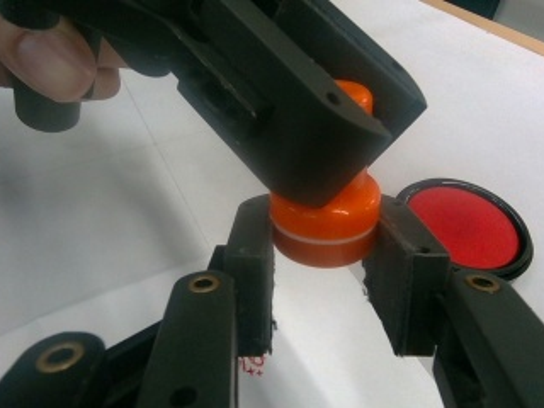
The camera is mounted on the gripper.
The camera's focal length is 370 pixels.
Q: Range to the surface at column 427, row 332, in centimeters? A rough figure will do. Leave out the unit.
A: 7
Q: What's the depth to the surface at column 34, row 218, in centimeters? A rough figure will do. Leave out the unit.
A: 20
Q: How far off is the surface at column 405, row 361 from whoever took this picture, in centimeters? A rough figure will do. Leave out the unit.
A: 15
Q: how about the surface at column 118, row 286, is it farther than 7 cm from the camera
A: Yep.
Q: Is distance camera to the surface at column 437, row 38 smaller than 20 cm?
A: Nope.
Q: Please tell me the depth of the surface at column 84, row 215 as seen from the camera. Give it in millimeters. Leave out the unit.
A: 197
